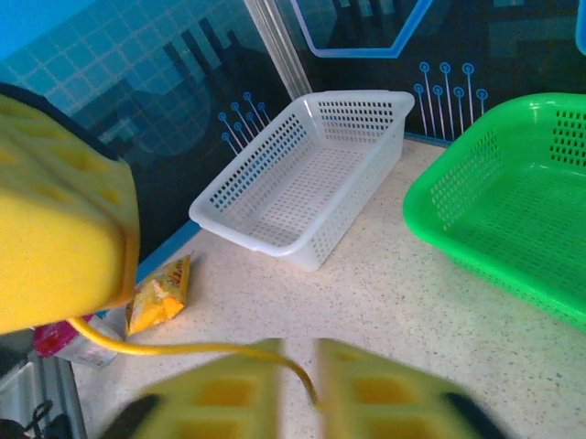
i need the depth for point (239, 181)
Measure in centimeters. Answer in JSON.
Answer:
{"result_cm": 65.6}
I'd like the distance from the camera to point (320, 85). Measure in centimeters. Answer in JSON.
Answer:
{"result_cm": 79.4}
Camera-wise, point (23, 360) or point (70, 152), which is closer? Answer in JSON.
Answer:
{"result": "point (70, 152)"}
is point (291, 337) further away than 30 cm from cam
Answer in JSON.
Answer:
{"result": true}
At what distance from the camera does point (543, 346) appear? Measure in centimeters. Answer in JSON.
Answer:
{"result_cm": 35.2}
